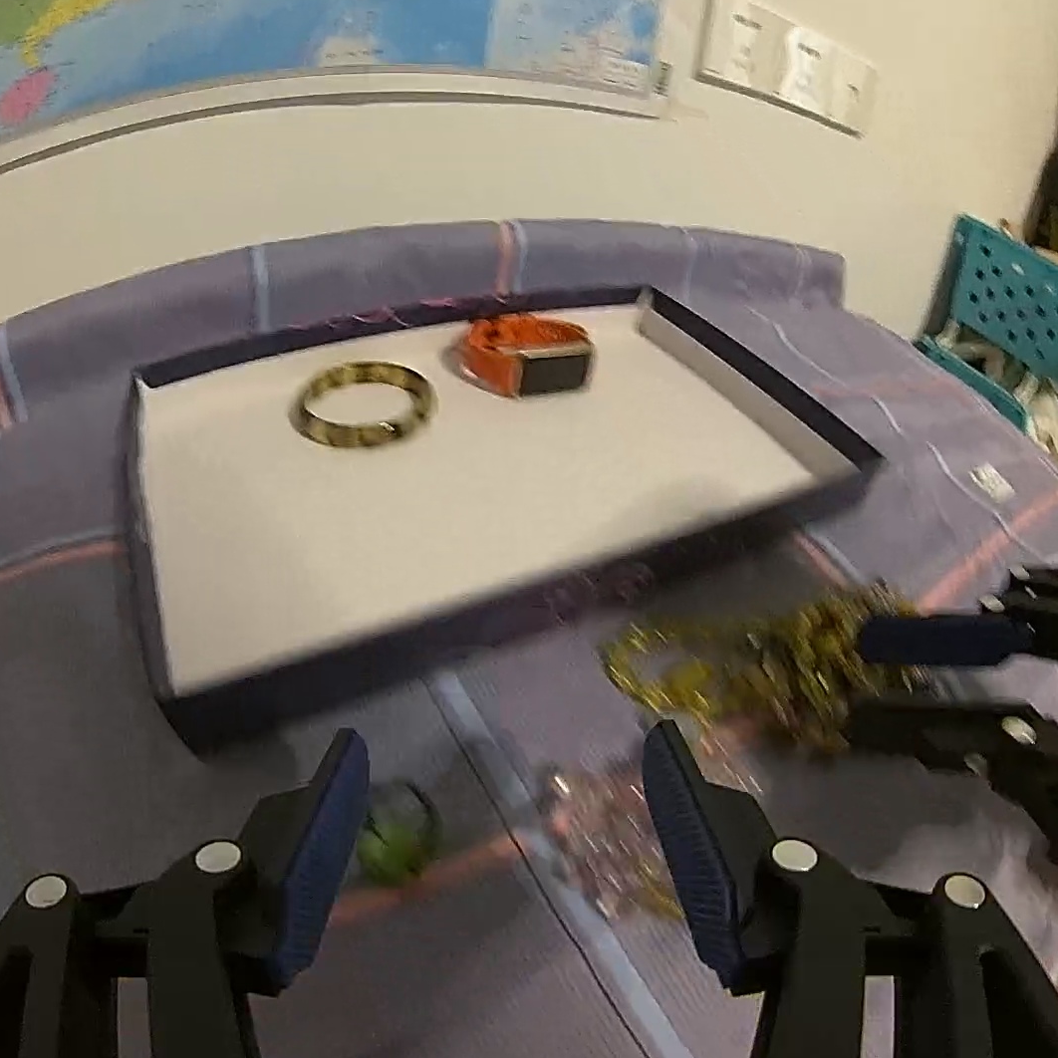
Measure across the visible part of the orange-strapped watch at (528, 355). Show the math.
True size ≈ 6.4 cm
Opposite edges: (461, 355), (593, 355)
Size in the image = 593 - 461 = 132 px
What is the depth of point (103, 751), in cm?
14.6
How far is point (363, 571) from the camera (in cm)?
20.2
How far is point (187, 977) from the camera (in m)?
0.05
